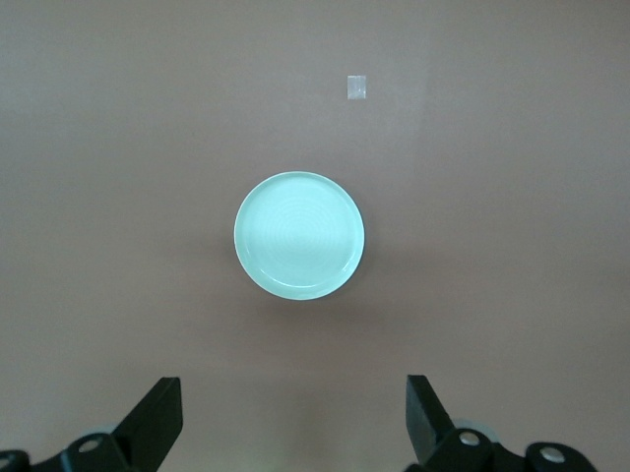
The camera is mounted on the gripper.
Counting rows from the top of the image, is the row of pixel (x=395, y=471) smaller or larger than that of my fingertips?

The row number is larger for pixel (x=395, y=471).

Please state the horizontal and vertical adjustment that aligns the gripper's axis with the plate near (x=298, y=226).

To line the gripper up with the plate near (x=298, y=226) in its own frame, it should move 1.8 cm left and 4.8 cm up.

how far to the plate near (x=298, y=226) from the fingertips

The separation between the fingertips and the plate near (x=298, y=226) measures 39.4 cm.

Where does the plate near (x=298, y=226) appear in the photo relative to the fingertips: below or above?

The plate near (x=298, y=226) appears above the fingertips in the photo.

